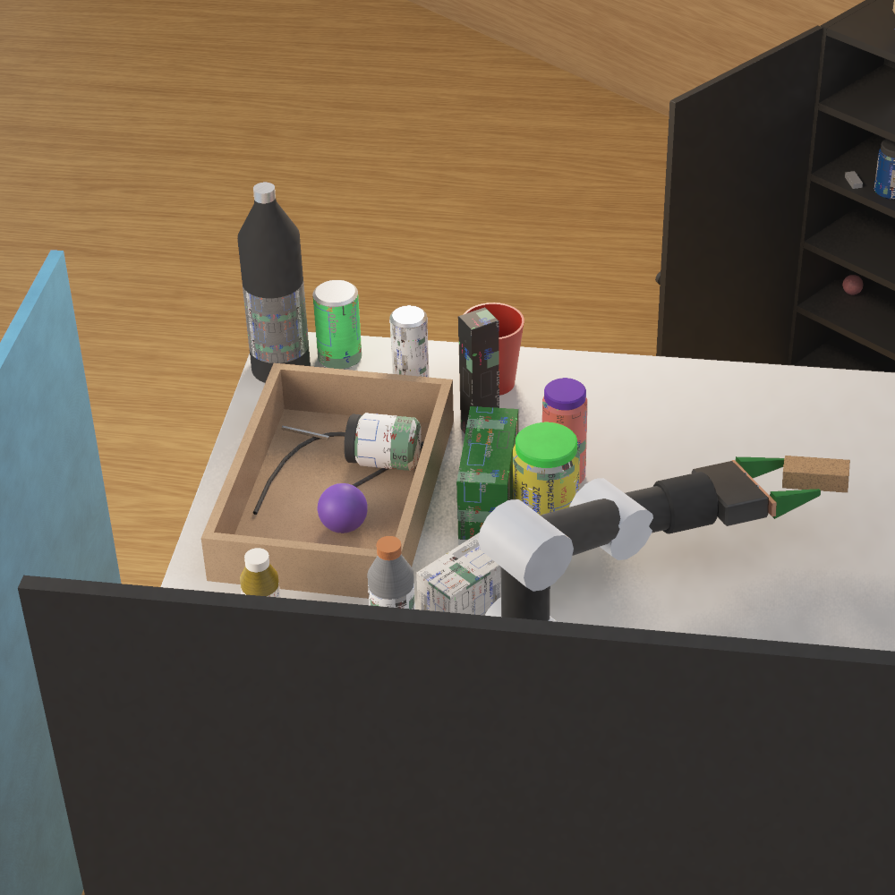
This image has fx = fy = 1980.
<question>Compute the depth of the can seen at [409, 342] in camera coordinates.</question>
<answer>9.2 feet</answer>
<question>How far back from the lens is the surface at [307, 554]?</question>
<answer>8.3 feet</answer>
<question>Guess how far the jar seen at [383, 441] is from the lens.</question>
<answer>8.9 feet</answer>
<question>What's the camera's distance to the surface at [323, 458]?</question>
<answer>9.1 feet</answer>
<question>Which sits closer to the camera, the surface at [136, 359] or the box seen at [815, 473], in this frame?</question>
<answer>the box seen at [815, 473]</answer>
